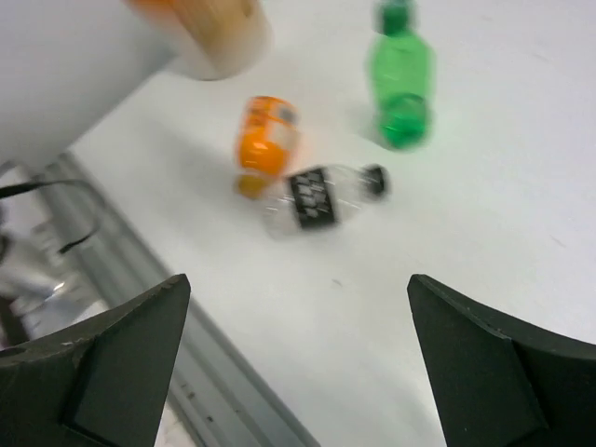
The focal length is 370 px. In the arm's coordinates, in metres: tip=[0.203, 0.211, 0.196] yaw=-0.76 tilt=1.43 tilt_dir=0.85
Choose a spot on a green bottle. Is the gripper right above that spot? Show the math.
Green bottle: at (400, 62)
Going straight down, the gripper lands at: (372, 378)
Offset right in the image ≈ 0.074 m
Offset up in the image ≈ 0.252 m
Image right, in the arm's axes = (cos(yaw), sin(yaw)) = (cos(-0.76), sin(-0.76)) = (0.725, -0.689)
Image up, in the arm's axes = (-sin(yaw), cos(yaw)) = (0.689, 0.725)
Move = offset right * image right + offset up * image up = 0.074 * (0.725, -0.689) + 0.252 * (0.689, 0.725) = (0.227, 0.132) m
Goal = tip + move = (0.203, 0.211) + (0.227, 0.132) = (0.430, 0.343) m
Length of the move = sqrt(0.227^2 + 0.132^2) = 0.263 m
Lined up (within 0.02 m)? 0.263 >= 0.02, so no
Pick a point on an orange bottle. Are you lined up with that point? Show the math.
Orange bottle: at (267, 142)
Going straight down, the gripper lands at: (372, 378)
Offset right in the image ≈ -0.082 m
Offset up in the image ≈ 0.252 m
Image right, in the arm's axes = (cos(yaw), sin(yaw)) = (cos(-0.76), sin(-0.76)) = (0.725, -0.689)
Image up, in the arm's axes = (-sin(yaw), cos(yaw)) = (0.689, 0.725)
Move = offset right * image right + offset up * image up = -0.082 * (0.725, -0.689) + 0.252 * (0.689, 0.725) = (0.114, 0.239) m
Goal = tip + move = (0.203, 0.211) + (0.114, 0.239) = (0.317, 0.450) m
Length of the move = sqrt(0.114^2 + 0.239^2) = 0.265 m
Lined up (within 0.02 m)? 0.265 >= 0.02, so no
